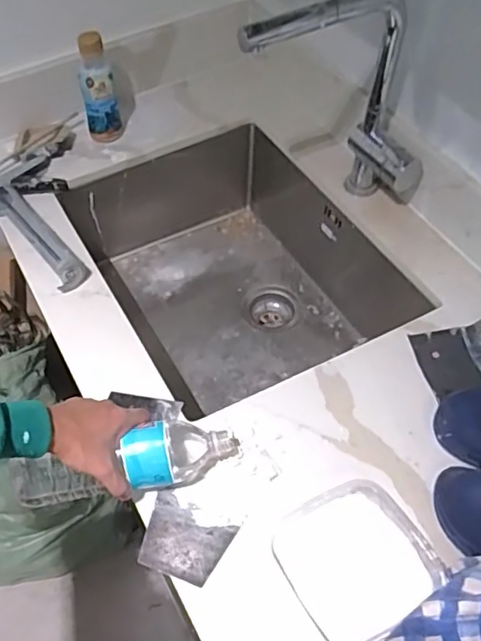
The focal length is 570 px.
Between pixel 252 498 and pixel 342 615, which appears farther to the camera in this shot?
pixel 252 498

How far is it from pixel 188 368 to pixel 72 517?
55.4cm

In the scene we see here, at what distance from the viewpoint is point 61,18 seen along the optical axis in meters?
1.116

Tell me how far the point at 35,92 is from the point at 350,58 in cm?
55.1

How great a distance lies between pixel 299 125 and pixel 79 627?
1236 millimetres

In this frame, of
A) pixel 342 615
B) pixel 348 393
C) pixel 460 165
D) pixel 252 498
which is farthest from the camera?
pixel 460 165

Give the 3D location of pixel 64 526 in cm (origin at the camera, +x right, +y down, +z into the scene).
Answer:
(-43.3, 51.1, 130.8)

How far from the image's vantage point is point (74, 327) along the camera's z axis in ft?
2.804

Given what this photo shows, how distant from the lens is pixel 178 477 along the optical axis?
2.121 feet

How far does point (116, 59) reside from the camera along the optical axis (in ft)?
3.734

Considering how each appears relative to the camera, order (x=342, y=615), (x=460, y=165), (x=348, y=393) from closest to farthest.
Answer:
(x=342, y=615)
(x=348, y=393)
(x=460, y=165)

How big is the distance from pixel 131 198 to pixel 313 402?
0.757 meters

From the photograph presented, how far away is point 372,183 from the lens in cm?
101.5

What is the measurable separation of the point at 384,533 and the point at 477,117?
0.591m

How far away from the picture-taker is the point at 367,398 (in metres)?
0.761

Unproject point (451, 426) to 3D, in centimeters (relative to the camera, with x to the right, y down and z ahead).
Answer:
(24.7, 13.3, 70.2)

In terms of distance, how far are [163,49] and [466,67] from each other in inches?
22.31

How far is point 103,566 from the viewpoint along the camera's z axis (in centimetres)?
137.3

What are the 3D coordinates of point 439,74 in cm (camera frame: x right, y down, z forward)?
(28.0, -34.4, 93.7)

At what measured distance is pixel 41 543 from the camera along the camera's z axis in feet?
4.241

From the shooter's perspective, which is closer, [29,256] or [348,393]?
[348,393]

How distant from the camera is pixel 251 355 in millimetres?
1068

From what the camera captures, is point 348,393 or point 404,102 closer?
point 348,393
